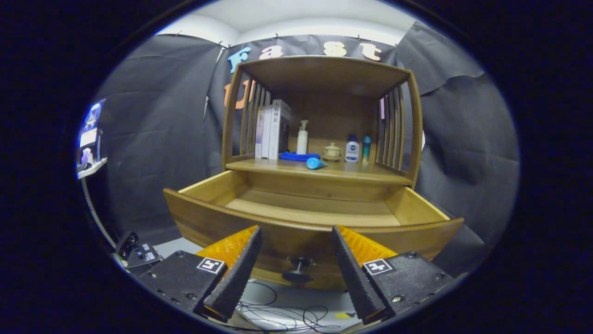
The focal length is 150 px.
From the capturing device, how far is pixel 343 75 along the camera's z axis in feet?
1.313

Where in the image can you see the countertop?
(370, 172)

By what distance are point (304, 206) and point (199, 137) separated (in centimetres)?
112.2

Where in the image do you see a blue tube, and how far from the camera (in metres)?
(316, 163), 0.412 metres

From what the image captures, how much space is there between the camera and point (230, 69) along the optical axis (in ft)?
3.096

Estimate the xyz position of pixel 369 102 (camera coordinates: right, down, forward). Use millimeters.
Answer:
(327, -366, 592)

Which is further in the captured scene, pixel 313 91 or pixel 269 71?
pixel 313 91

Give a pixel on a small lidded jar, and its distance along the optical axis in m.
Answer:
(331, 151), 0.605 m

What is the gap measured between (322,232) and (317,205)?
0.900 feet

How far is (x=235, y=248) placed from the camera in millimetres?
93

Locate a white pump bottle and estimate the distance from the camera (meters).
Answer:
(302,137), 0.637 meters

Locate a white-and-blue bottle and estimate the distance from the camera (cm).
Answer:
(352, 149), 61.9 cm

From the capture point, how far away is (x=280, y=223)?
153 mm

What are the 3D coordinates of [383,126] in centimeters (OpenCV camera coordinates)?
(37.4, -22.0, 57.1)

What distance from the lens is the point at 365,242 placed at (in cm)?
10.3

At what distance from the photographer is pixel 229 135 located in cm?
40.2

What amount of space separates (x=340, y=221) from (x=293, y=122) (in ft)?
1.755

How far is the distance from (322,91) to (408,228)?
0.664 metres

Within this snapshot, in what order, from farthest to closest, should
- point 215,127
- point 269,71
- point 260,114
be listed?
point 215,127, point 260,114, point 269,71

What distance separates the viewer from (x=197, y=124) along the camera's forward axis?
947 mm

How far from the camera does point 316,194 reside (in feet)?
1.509
